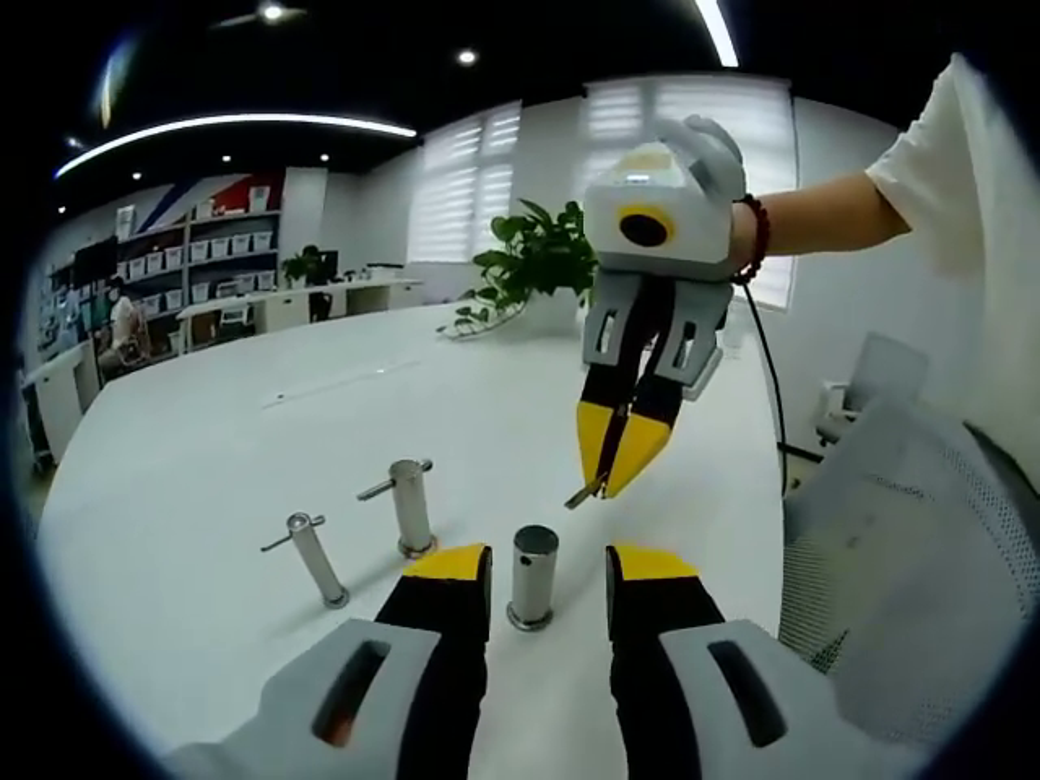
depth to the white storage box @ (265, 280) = 3415 mm
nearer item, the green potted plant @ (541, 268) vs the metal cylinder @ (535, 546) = the metal cylinder
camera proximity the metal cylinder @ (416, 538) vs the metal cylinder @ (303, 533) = the metal cylinder @ (303, 533)
